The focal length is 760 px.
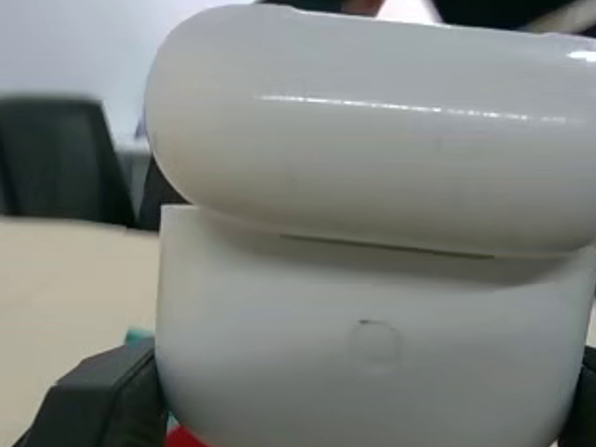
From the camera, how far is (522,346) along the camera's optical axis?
0.275 ft

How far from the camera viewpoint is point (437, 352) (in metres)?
0.084

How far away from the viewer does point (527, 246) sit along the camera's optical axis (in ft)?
0.264

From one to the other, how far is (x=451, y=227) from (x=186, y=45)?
34 millimetres

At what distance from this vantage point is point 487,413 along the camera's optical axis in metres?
0.084

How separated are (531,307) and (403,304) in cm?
1.4

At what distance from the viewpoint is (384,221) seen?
0.262ft

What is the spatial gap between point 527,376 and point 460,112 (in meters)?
0.031

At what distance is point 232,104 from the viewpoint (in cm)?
7.8

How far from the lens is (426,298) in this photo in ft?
0.278

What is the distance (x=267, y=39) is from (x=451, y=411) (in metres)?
0.045

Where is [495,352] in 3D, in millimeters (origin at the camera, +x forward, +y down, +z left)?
(84, 15, -22)

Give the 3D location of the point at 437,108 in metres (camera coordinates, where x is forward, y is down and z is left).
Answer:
(0.077, -0.011, -0.014)

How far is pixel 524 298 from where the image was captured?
84 millimetres

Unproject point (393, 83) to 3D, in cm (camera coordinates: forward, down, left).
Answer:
(7.9, -1.4, -1.0)

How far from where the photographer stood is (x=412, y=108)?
77mm
